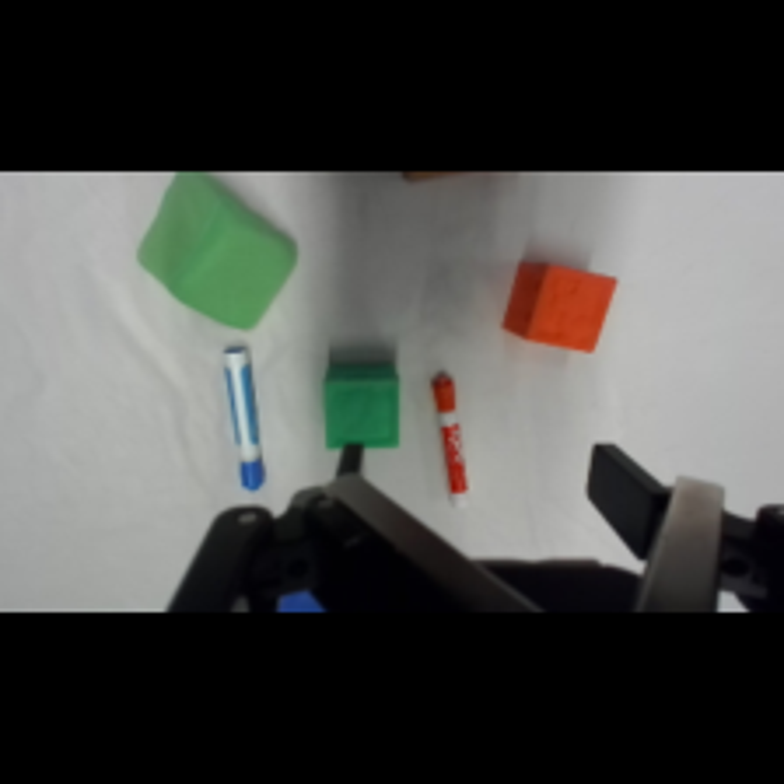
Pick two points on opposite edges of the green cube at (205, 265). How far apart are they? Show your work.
True size ≈ 7.6 cm
Edges: (182, 301), (244, 208)
Size in pixels = √((244 - 182)² + (301 - 208)²) = 112 px
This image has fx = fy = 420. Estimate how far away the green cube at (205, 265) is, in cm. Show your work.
Distance from the camera = focal length × true size / size in pixels = 420 × 7.6 / 112 = 28.5 cm
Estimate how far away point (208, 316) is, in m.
0.33
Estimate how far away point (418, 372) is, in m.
0.36
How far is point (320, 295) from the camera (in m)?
0.34
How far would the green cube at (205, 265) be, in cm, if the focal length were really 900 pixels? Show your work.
Distance from the camera = focal length × true size / size in pixels = 900 × 7.6 / 112 = 61.1 cm
